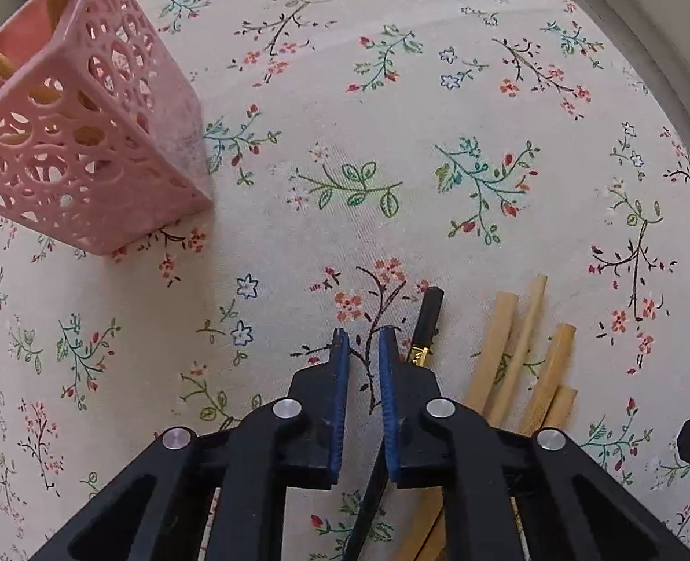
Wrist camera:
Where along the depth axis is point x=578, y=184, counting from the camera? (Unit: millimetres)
Around 128 mm.
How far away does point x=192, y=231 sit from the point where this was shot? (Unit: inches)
Estimated at 5.5 in.
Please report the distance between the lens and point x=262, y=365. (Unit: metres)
I'd estimate 0.128 m.
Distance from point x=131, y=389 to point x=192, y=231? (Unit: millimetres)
Best guess: 76 mm.
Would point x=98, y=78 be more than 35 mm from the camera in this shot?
Yes.
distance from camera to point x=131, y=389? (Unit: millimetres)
It's 131 mm away.
